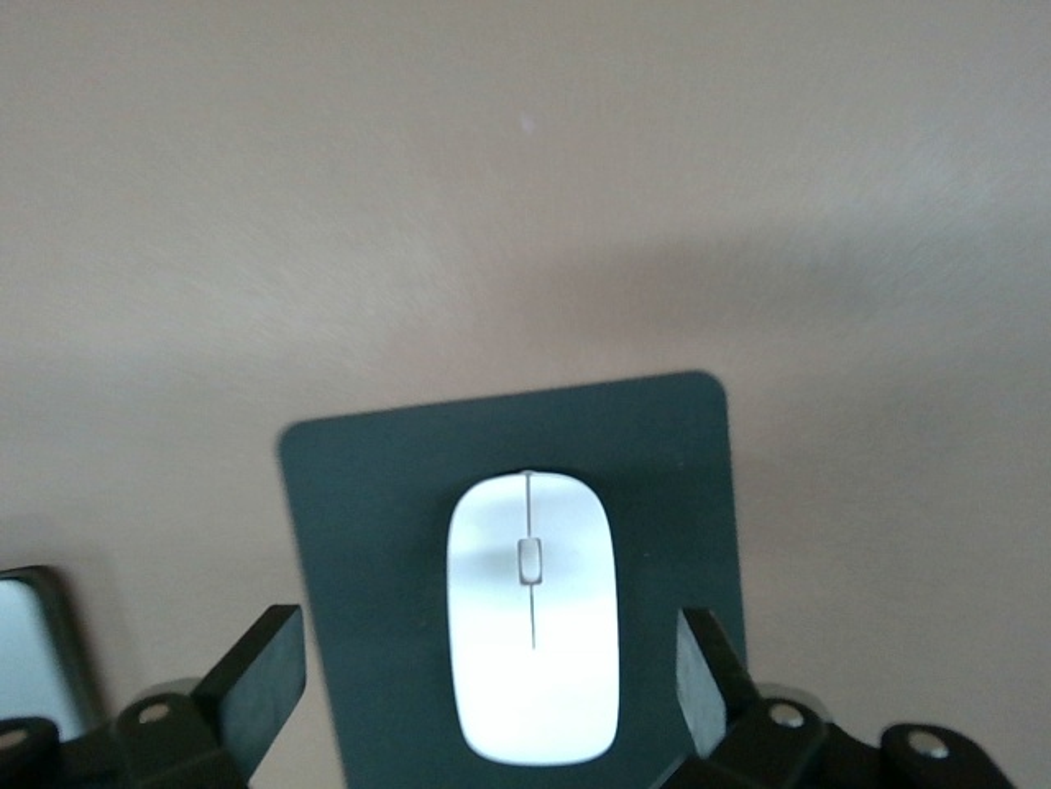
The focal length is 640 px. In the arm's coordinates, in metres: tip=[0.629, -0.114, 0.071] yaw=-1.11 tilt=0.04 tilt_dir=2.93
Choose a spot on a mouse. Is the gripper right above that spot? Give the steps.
Mouse: pixel (536, 632)
Going straight down, the gripper lands at: (504, 568)
Gap right in the image ≈ 0.011 m
Gap up in the image ≈ -0.023 m
Image right, in the arm's axes = (cos(yaw), sin(yaw)) = (cos(-1.11), sin(-1.11)) = (0.445, -0.896)
Image up, in the arm's axes = (-sin(yaw), cos(yaw)) = (0.896, 0.445)
Move = gap right · image right + gap up · image up = 0.011 · (0.445, -0.896) + (-0.023) · (0.896, 0.445) = (-0.016, -0.020) m
Goal = tip + move = (0.629, -0.114) + (-0.016, -0.020) = (0.613, -0.134) m
Distance to move = √((-0.016)² + (-0.020)²) = 0.026 m
Lined up (within 0.02 m)? 0.026 ≥ 0.02, so no
